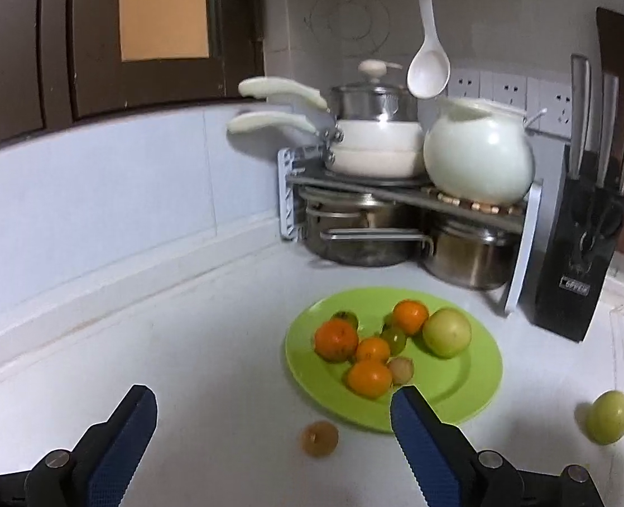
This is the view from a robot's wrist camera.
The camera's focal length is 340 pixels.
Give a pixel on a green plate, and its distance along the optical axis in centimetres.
(473,388), 26.8 centimetres
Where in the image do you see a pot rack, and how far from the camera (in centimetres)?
(406,198), 43.8 centimetres
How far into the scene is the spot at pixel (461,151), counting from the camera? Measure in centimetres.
approximately 37.0 centimetres
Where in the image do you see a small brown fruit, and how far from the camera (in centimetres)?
(321,439), 21.7 centimetres
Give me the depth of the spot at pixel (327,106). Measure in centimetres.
approximately 48.6 centimetres
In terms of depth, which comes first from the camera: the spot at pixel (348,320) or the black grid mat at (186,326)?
not in view
